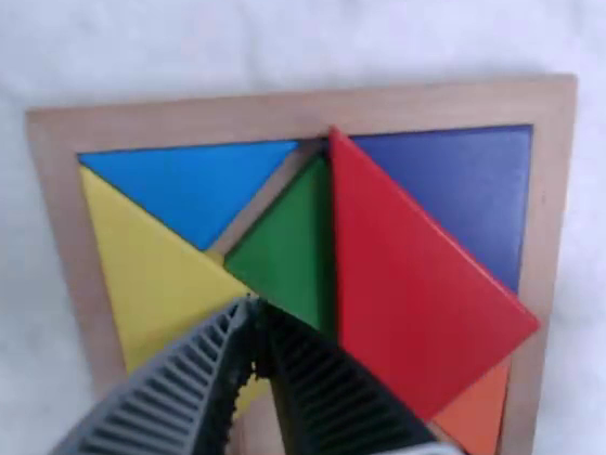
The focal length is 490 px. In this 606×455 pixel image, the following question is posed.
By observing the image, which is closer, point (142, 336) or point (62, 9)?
point (62, 9)

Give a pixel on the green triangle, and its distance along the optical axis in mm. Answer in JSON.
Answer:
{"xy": [291, 244], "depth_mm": 126}

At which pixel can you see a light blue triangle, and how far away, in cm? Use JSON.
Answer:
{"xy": [193, 184], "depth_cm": 12.2}

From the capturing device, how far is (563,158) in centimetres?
12.4

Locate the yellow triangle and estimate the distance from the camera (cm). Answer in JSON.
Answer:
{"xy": [150, 272], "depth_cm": 12.8}

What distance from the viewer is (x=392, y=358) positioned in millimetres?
134

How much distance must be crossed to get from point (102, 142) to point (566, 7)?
113mm

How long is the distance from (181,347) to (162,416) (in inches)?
0.75

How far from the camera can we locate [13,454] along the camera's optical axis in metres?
0.147

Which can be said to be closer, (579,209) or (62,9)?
(62,9)

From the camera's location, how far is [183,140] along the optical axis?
11.8 centimetres

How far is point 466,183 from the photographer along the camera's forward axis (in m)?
0.123

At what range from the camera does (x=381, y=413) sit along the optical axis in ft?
0.297

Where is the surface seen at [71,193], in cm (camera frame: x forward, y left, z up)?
(12.1, 5.8, 0.9)

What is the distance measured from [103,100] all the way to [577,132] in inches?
4.58

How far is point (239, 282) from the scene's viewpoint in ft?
0.427

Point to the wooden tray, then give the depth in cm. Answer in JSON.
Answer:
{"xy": [296, 107], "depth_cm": 11.6}

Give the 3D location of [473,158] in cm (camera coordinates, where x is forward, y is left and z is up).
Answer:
(12.1, -4.1, 1.7)

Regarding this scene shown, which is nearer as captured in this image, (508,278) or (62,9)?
(62,9)

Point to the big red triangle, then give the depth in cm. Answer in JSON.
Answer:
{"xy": [404, 282], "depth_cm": 12.7}

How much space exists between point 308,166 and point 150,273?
0.051 meters

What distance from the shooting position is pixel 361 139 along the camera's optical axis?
119mm
